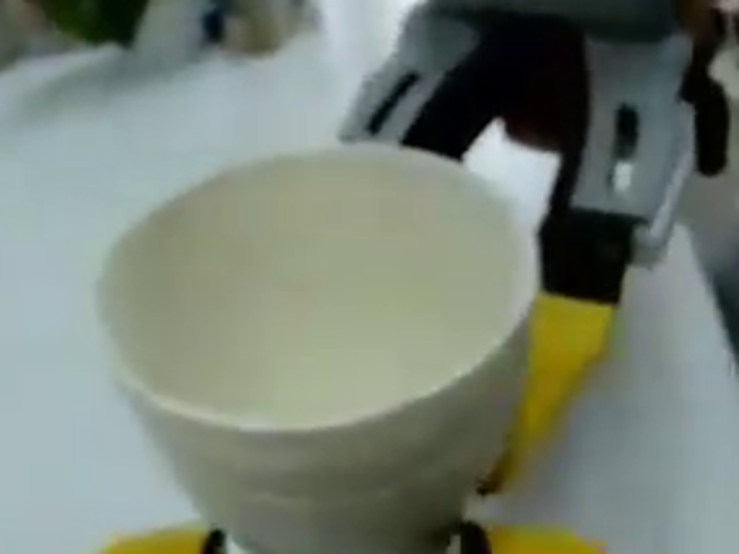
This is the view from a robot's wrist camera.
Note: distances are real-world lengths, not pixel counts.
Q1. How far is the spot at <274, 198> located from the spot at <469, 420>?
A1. 5.9cm

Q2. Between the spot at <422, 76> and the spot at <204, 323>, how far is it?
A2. 10.4cm

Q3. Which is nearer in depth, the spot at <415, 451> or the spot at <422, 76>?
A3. the spot at <415, 451>

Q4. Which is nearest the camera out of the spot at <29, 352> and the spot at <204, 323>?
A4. the spot at <204, 323>

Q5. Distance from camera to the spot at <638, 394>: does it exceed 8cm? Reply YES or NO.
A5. YES

